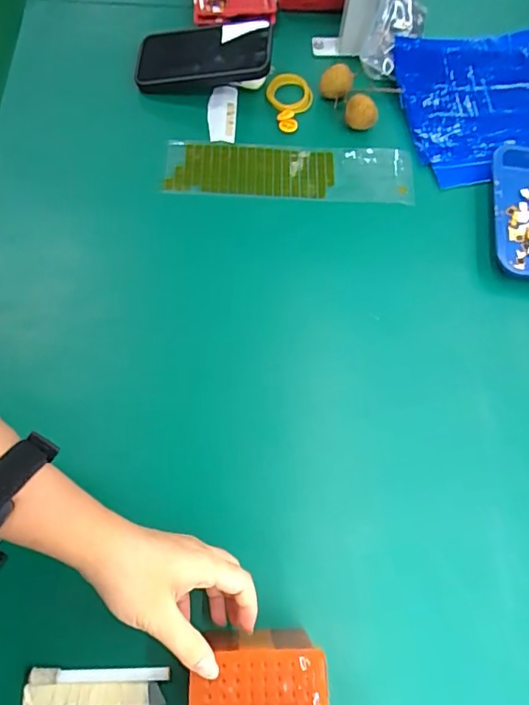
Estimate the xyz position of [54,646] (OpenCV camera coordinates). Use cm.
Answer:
(-16.0, 22.4, 35.6)

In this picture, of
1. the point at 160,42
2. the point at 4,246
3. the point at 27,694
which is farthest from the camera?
the point at 160,42

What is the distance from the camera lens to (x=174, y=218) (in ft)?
1.740

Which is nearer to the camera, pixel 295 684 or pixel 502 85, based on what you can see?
pixel 295 684

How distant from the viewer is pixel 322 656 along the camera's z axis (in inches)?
12.21

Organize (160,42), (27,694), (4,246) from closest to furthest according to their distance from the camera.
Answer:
(27,694) < (4,246) < (160,42)

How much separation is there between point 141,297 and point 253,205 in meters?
0.158

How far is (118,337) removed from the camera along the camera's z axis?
50.3 centimetres

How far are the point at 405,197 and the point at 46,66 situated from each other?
0.483 meters

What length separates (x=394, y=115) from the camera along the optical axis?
1.876 feet

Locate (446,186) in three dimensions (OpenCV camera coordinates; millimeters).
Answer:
(205, -186, 541)

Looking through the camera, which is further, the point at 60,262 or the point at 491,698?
the point at 60,262

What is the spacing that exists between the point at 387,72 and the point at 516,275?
0.288 m

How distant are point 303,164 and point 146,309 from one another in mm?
236

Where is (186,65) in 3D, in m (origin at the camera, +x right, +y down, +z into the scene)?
(-0.089, -0.327, 0.549)

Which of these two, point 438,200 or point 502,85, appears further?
point 502,85

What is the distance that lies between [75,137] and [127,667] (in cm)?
58.4

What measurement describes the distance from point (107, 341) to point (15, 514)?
9.72 inches

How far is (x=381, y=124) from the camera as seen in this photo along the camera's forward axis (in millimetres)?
563

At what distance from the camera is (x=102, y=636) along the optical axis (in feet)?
1.175

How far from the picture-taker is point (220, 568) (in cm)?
32.3

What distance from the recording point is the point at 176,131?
21.31 inches

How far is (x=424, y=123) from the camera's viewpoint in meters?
0.563
